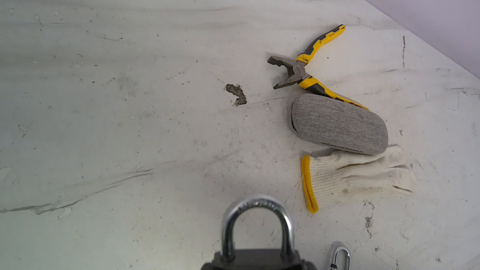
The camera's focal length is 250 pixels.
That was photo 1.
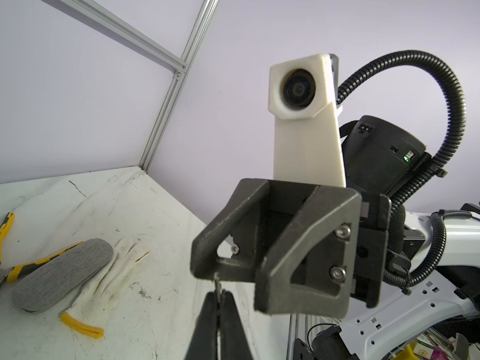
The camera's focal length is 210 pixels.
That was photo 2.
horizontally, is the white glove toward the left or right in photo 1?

right

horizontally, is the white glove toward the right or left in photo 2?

left

